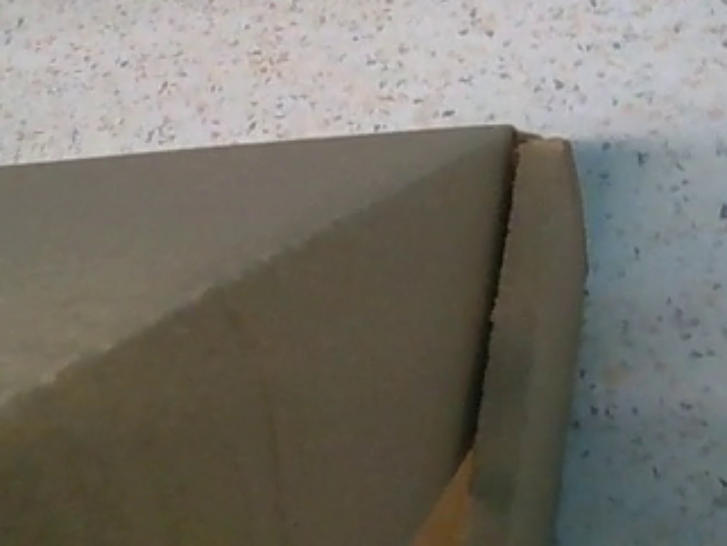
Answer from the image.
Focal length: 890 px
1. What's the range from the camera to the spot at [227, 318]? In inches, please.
3.1
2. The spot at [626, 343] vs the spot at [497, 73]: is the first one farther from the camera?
No
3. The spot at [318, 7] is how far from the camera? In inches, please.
12.1
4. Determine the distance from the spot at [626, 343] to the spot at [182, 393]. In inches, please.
6.0
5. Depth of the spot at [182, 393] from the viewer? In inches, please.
2.8
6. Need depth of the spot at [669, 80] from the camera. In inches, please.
9.5
